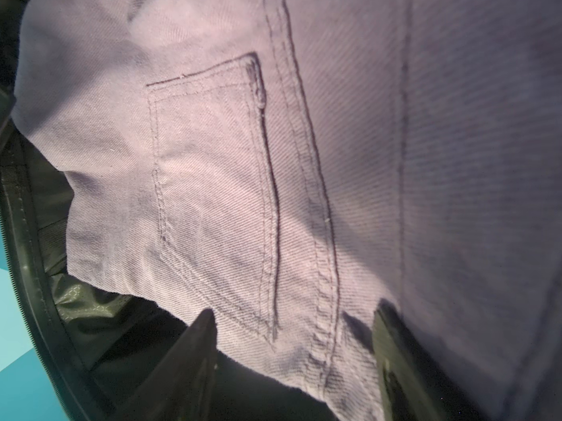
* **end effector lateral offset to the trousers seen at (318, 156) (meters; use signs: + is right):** 0.013
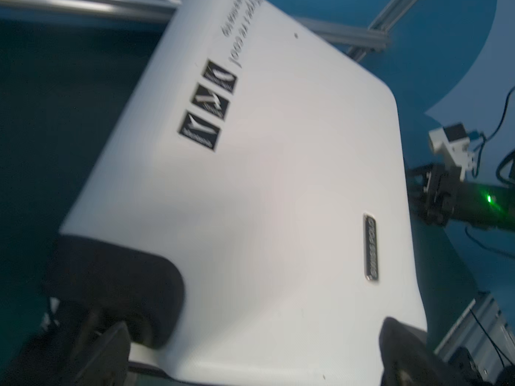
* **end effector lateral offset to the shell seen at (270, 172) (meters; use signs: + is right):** 0.013
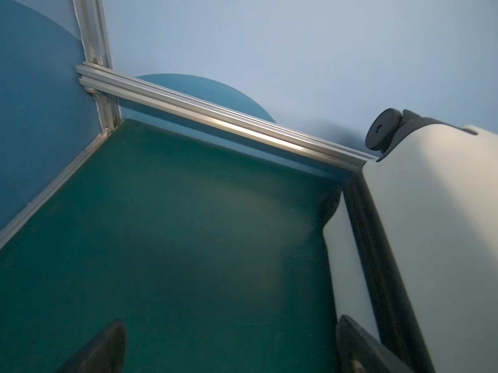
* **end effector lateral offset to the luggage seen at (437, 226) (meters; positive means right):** 0.177
